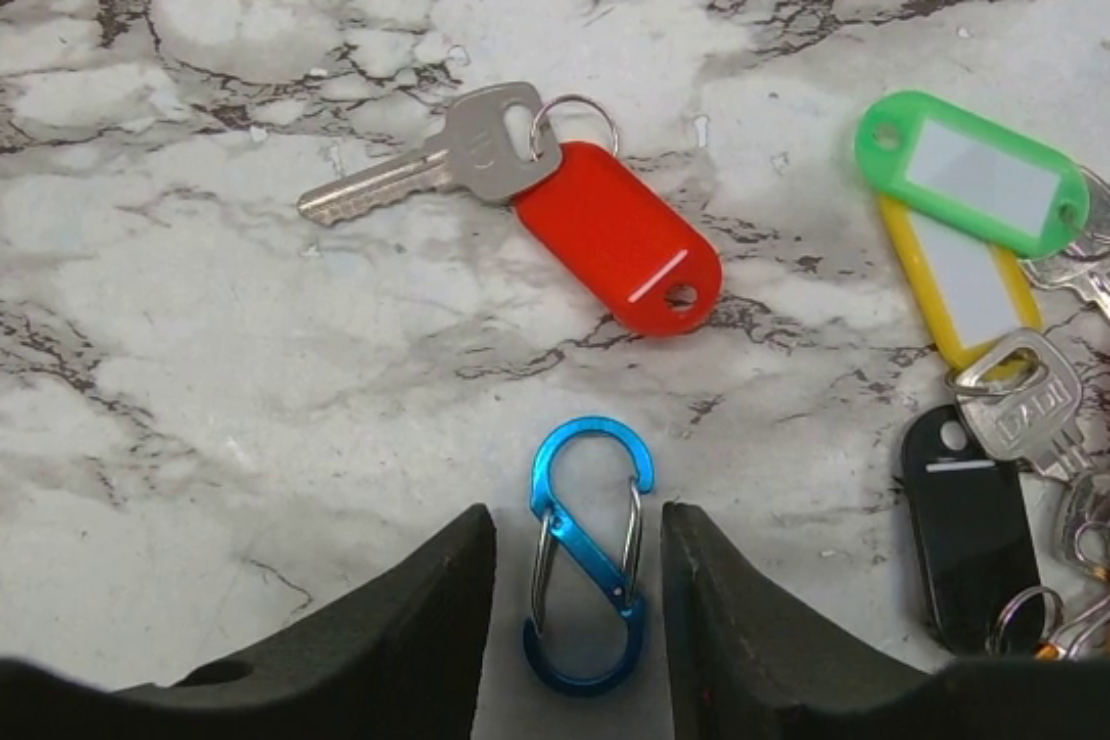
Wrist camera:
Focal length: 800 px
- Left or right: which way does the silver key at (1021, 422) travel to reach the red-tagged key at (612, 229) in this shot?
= left
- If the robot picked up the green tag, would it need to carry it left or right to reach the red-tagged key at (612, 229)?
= left
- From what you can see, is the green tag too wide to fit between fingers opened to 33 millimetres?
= no
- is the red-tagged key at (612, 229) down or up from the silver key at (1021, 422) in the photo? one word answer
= up
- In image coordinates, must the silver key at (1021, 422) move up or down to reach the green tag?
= up
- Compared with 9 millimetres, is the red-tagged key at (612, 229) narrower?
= no
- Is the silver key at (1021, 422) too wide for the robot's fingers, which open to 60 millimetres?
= no
